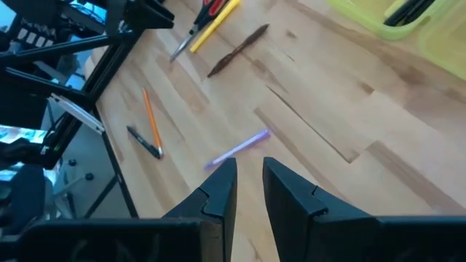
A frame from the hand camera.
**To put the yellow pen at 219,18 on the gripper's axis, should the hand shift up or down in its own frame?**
Up

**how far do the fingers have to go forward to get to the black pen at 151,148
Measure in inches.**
13.8 in

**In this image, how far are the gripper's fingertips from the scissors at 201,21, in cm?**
44.7 cm

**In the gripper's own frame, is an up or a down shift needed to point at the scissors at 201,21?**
Up

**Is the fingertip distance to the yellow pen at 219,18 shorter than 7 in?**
No

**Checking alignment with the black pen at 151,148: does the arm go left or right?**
Left

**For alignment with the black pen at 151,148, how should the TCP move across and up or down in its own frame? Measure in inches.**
Left 7.0 in, down 6.1 in

